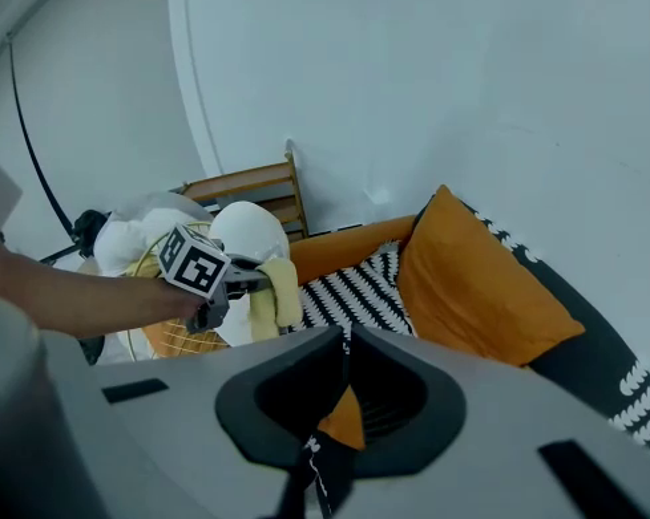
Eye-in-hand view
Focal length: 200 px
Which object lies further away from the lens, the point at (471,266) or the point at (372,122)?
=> the point at (372,122)
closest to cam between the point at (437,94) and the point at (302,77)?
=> the point at (437,94)
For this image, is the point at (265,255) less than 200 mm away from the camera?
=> no
